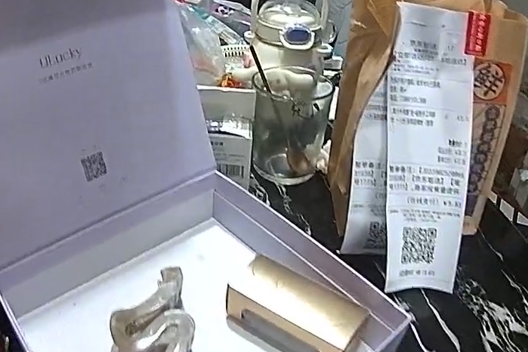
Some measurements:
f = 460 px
To place the gold case at (x=294, y=319) at the lilac gift box at (x=52, y=319), which direction across the image would it travel, left or right?
=> Left
Does the gold case at (x=294, y=319) measure over 10 centimetres across?
=> No
